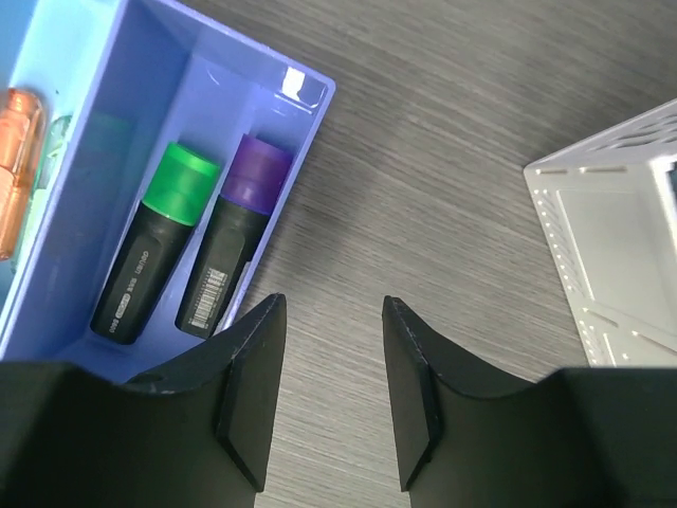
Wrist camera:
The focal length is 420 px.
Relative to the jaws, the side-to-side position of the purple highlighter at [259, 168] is 3.5 centimetres left.
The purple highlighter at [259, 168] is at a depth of 19.3 centimetres.
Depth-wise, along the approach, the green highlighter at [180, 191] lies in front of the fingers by 6.4 centimetres.
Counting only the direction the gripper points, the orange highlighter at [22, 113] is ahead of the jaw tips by 9.0 centimetres.
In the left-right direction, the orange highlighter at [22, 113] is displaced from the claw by 14.5 centimetres left.
